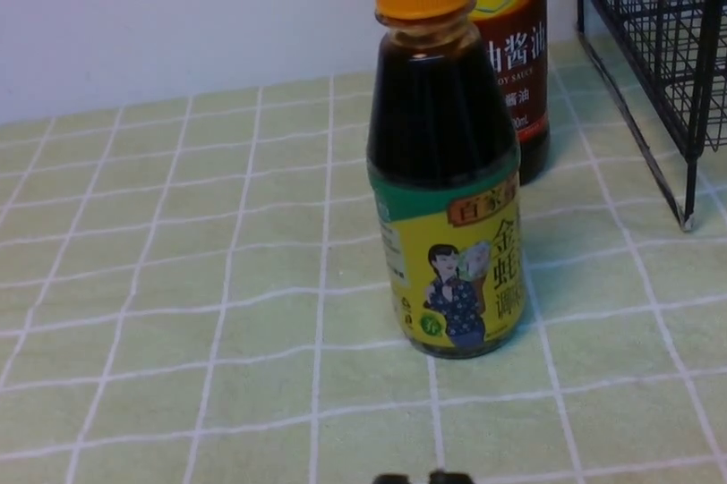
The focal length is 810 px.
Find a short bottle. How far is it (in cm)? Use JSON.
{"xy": [441, 131], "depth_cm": 27.5}
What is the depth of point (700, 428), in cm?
30.2
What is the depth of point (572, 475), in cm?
29.3
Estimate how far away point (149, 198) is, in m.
0.47
